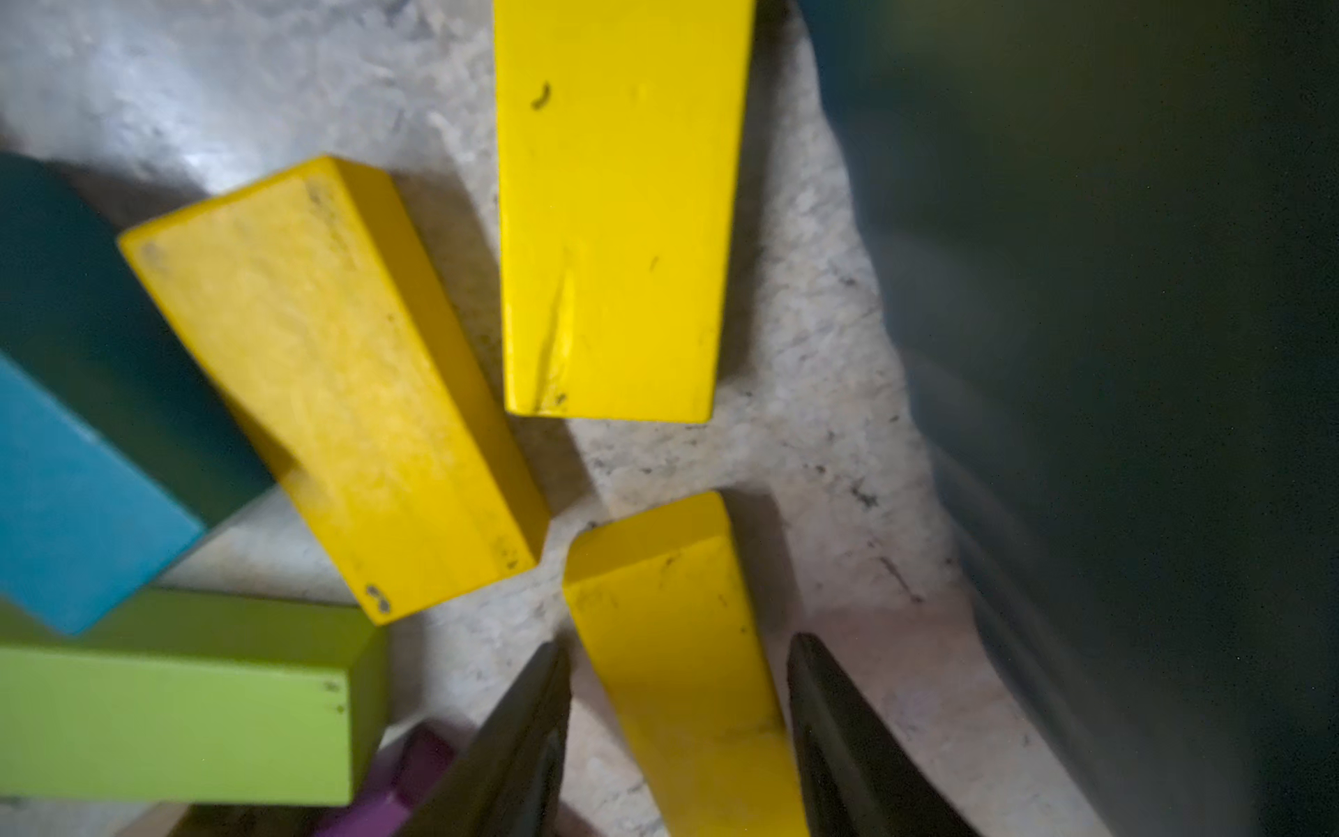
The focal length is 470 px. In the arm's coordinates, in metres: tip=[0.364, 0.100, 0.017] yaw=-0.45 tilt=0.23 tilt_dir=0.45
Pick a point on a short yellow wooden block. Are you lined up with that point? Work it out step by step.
Short yellow wooden block: pixel (674, 578)
Spot straight below the gripper: (676, 679)
Offset right in the image ≈ -0.002 m
Offset up in the image ≈ 0.029 m
Image right, in the arm's axes = (cos(yaw), sin(yaw)) = (cos(-0.45), sin(-0.45)) = (0.900, -0.435)
Image up, in the arm's axes = (-sin(yaw), cos(yaw)) = (0.435, 0.900)
Move = offset right × image right + offset up × image up = -0.002 × (0.900, -0.435) + 0.029 × (0.435, 0.900) = (0.011, 0.027) m
New position = tip + move = (0.364, 0.100) + (0.011, 0.027) = (0.375, 0.127) m
Distance to move = √(0.011² + 0.027²) = 0.029 m
Lined up (within 0.02 m)? 0.029 ≥ 0.02, so no
